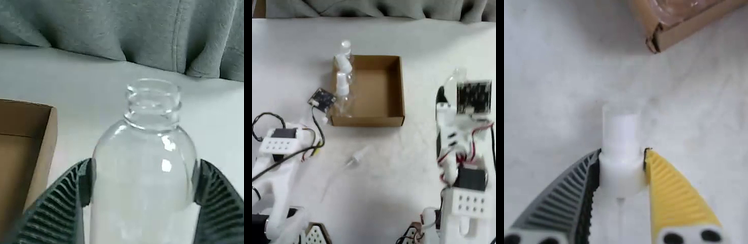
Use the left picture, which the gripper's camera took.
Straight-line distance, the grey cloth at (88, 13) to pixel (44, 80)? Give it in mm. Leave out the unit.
118
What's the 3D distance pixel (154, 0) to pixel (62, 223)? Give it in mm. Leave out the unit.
327
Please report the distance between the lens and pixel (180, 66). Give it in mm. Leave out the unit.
474
